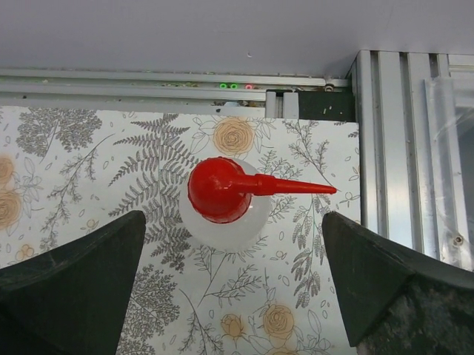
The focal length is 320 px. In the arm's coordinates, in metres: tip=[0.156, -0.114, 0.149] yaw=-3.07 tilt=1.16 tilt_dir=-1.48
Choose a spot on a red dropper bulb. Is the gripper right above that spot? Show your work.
Red dropper bulb: pixel (222, 188)
Going straight down, the gripper lands at: (237, 231)
Gap right in the image ≈ -0.006 m
Gap up in the image ≈ 0.015 m
Image right, in the arm's axes = (cos(yaw), sin(yaw)) = (cos(-3.07), sin(-3.07)) = (-0.997, -0.072)
Image up, in the arm's axes = (-sin(yaw), cos(yaw)) = (0.072, -0.997)
Move = gap right × image right + gap up × image up = -0.006 × (-0.997, -0.072) + 0.015 × (0.072, -0.997) = (0.007, -0.015) m
Goal = tip + move = (0.156, -0.114) + (0.007, -0.015) = (0.163, -0.129) m
Length of the move = √(0.007² + (-0.015)²) = 0.017 m
Lined up (within 0.02 m)? 0.017 < 0.02, so yes
